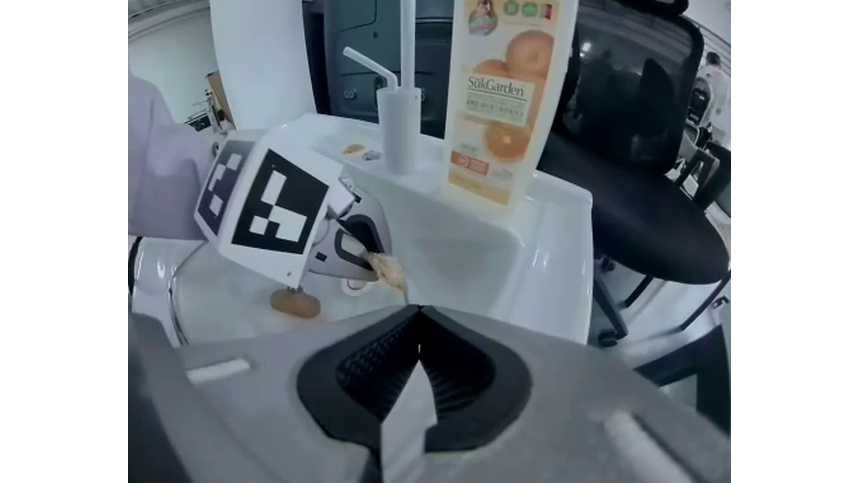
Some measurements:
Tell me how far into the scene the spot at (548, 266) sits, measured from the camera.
6.3 inches or so.

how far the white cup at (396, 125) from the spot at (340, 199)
5.3 inches or so.

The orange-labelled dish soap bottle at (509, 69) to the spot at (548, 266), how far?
About 6.6 inches, straight-line.

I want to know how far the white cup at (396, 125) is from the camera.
Close to 8.2 inches.

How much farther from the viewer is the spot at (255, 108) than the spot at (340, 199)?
Looks like 7.6 inches.

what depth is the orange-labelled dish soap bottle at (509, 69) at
Approximately 4.0 inches.

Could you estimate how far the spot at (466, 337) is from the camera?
3.1 inches.

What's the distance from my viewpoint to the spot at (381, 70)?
6.8 inches or so.

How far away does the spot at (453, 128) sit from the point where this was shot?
The camera is 6.5 inches from the spot at (453, 128).

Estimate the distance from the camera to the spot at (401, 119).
Around 8.0 inches.

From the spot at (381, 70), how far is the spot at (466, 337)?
~10.8 inches

